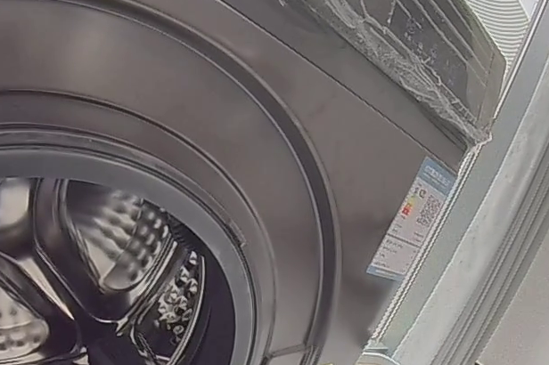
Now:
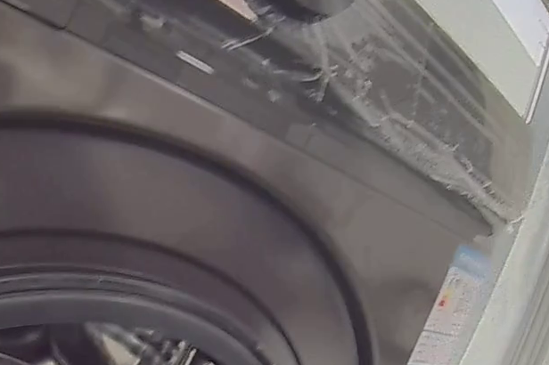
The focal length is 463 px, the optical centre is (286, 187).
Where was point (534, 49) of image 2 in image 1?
[526, 2]
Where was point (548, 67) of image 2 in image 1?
[539, 21]
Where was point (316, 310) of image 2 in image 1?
[287, 198]
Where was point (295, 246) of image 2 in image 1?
[270, 132]
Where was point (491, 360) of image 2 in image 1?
[456, 302]
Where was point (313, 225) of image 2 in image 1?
[288, 114]
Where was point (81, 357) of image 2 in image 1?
[62, 256]
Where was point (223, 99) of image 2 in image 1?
out of view
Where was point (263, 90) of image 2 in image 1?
out of view
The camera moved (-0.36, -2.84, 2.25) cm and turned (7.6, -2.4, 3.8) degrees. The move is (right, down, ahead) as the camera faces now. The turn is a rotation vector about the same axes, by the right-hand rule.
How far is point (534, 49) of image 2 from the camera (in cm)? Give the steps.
In image 1: (526, 2)
Lens distortion: too large to triangulate
Depth by eye ≈ 190.6 cm
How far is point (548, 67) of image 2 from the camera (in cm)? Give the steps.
In image 1: (539, 21)
Lens distortion: too large to triangulate
Depth by eye ≈ 192.9 cm
